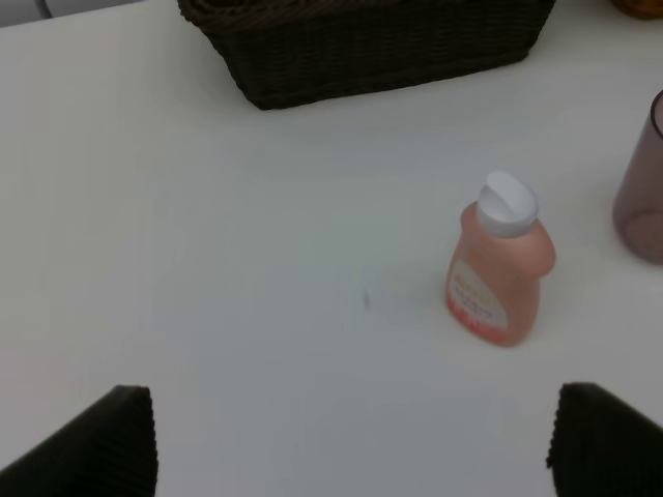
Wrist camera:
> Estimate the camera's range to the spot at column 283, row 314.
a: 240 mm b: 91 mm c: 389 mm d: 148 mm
c: 389 mm
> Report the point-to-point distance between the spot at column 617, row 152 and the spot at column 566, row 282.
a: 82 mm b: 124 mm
b: 124 mm
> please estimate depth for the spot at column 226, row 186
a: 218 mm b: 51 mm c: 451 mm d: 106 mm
c: 451 mm
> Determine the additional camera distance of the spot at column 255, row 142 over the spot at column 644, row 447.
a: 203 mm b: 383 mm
b: 383 mm
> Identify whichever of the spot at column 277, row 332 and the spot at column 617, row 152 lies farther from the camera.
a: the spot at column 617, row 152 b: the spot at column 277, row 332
a: the spot at column 617, row 152
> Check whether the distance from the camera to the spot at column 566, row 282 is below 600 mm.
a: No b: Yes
b: Yes
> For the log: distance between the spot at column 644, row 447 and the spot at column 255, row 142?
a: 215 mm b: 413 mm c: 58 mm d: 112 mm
b: 413 mm
